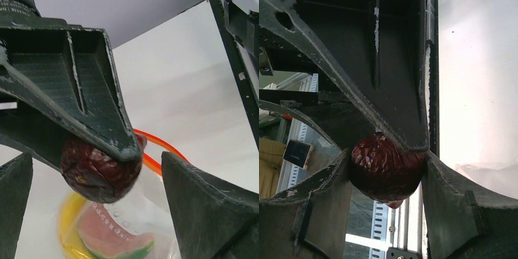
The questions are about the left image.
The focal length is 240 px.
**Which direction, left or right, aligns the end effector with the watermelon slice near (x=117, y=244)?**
Right

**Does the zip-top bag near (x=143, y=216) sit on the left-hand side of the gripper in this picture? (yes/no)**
No

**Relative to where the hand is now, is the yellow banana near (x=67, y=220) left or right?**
Left

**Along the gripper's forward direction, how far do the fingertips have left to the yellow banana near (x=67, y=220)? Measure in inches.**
Approx. 2.0 in

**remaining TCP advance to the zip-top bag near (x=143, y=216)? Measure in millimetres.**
Approx. 9 mm

